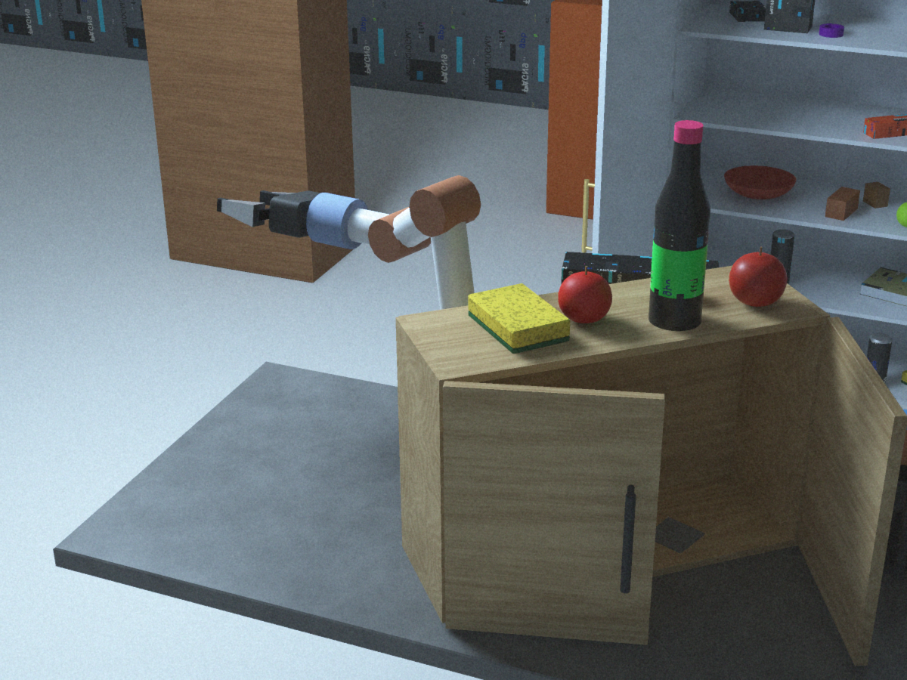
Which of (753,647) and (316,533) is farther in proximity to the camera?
(316,533)

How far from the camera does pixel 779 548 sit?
66.76 inches

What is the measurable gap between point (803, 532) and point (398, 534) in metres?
0.504

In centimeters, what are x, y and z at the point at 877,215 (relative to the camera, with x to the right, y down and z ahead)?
(100.6, -29.5, 323.2)

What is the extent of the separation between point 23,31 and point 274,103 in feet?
10.290

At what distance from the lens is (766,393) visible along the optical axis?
5.602 feet

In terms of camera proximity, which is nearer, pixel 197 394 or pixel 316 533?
pixel 316 533

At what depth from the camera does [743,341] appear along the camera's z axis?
174.2cm

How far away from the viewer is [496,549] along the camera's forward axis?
149.9 cm

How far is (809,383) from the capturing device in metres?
1.606

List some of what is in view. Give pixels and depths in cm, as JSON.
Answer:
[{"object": "tile", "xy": [676, 535], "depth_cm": 170.4}]

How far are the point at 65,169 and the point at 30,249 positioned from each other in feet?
2.419

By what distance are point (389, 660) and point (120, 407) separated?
45.92 inches

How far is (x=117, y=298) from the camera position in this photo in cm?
386.9

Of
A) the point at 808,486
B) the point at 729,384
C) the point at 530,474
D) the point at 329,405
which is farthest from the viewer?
the point at 329,405

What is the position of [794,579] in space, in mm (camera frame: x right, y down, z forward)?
(411, 288, 1641)

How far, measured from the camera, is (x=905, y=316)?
10.567ft

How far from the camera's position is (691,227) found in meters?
1.472
